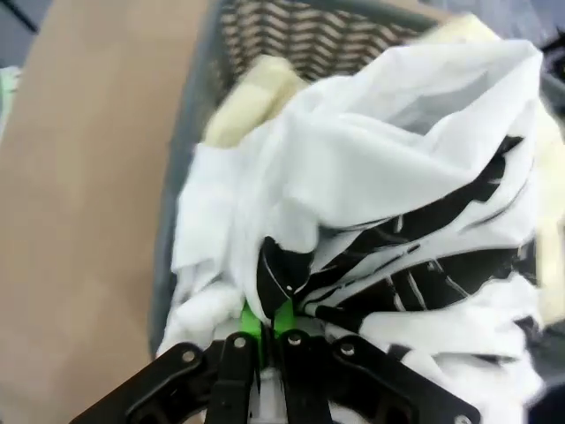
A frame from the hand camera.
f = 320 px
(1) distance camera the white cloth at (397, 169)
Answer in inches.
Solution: 3 inches
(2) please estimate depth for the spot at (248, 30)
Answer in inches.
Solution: 7 inches
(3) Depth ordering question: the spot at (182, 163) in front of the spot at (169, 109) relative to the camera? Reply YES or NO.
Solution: YES
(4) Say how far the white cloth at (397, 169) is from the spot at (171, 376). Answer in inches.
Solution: 3 inches
